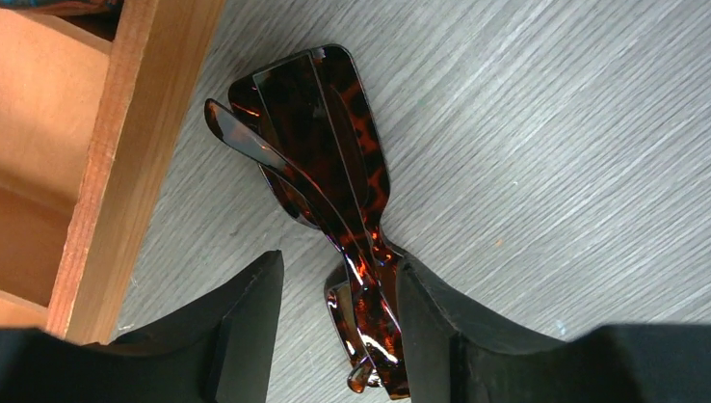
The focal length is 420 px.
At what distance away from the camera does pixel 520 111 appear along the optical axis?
0.491ft

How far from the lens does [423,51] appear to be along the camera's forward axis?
0.142 m

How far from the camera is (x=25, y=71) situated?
14.0 centimetres

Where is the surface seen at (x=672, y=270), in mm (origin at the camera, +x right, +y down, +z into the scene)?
(132, 29, 174)

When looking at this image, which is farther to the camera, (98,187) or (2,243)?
(2,243)

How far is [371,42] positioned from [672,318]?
0.576 feet

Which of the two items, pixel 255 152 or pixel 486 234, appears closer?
pixel 255 152

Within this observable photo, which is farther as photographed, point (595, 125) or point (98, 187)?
point (595, 125)

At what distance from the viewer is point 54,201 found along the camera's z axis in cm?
15.8

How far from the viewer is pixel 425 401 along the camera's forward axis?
0.305 ft

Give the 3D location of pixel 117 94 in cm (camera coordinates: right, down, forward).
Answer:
(-5.8, -2.6, 9.9)

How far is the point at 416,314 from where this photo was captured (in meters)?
0.103

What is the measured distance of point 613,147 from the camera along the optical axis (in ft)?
0.507

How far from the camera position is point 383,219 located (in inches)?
6.53

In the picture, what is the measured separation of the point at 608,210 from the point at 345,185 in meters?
0.104

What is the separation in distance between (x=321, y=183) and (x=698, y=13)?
135mm

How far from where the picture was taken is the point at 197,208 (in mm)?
164

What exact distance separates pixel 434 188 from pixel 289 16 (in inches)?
3.14

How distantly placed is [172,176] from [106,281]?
4.4 centimetres

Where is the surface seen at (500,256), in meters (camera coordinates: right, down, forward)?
(0.060, 0.023, 0.172)
